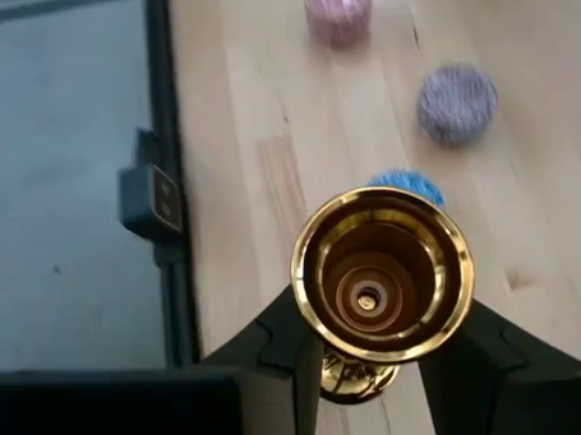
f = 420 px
Prompt: Is the shiny brass candlestick holder seen at (382, 273) nearer than 67 mm to the camera or not? (yes/no)
Response: no

Prompt: Tell me how far it is between point (571, 253) and the shiny brass candlestick holder seen at (382, 273). Use mm.
Response: 291 mm

Prompt: Quick sanity check: point (282, 47) more than 200 mm out from the camera? (yes/no)
Response: yes

Prompt: I want the one farther from the camera, point (59, 190) or point (268, 47).
Response: point (59, 190)

Prompt: If I'm looking through this camera, how far away is point (378, 268) (mm)?
Response: 89 mm

Prompt: Is point (550, 361) more distant from the camera than 28 mm? (yes/no)
Response: yes

Prompt: What's the depth of point (298, 102) in this frame (mm)?
Response: 385 mm

Prompt: Distance of point (571, 253) from the lens (mm)?
Response: 300 mm

